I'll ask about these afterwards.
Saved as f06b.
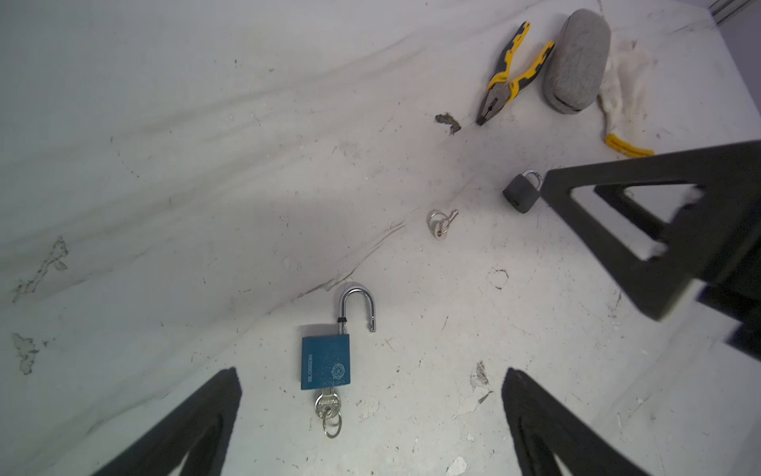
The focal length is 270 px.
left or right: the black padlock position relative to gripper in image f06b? right
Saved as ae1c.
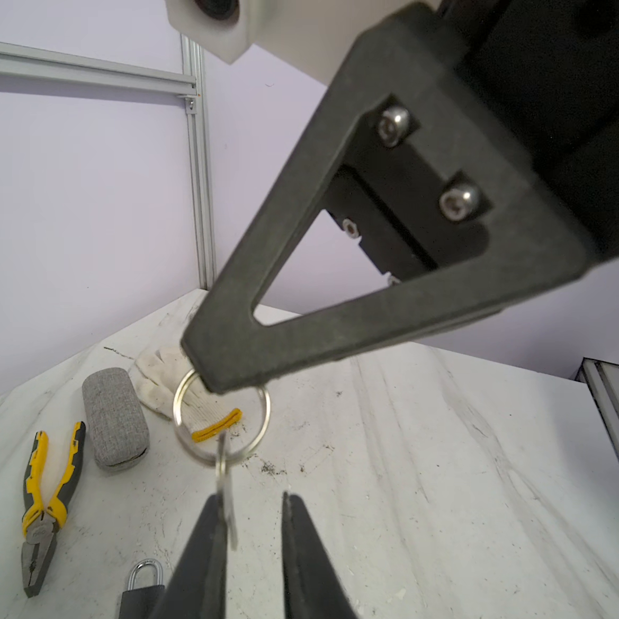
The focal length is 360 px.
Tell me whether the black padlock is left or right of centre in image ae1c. left
